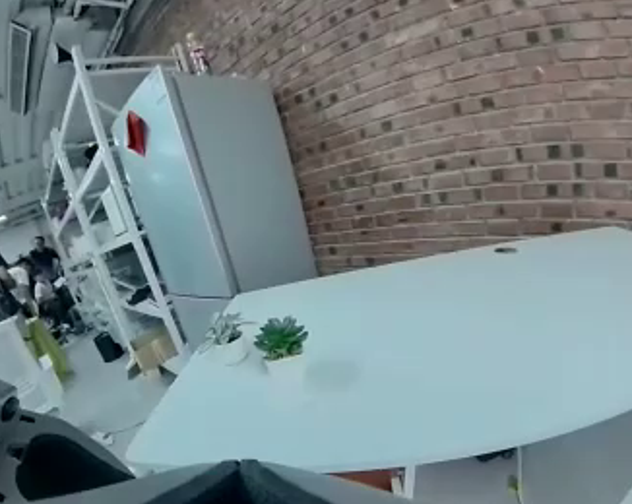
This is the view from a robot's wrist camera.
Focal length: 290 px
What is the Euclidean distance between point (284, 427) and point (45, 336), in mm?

around 2827 mm

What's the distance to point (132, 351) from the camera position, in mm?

around 1608 mm

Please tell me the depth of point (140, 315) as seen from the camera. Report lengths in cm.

around 188.4 cm

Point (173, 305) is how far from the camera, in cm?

around 131.6 cm

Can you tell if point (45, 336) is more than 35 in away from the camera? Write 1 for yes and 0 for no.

1

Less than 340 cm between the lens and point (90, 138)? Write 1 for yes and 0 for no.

1

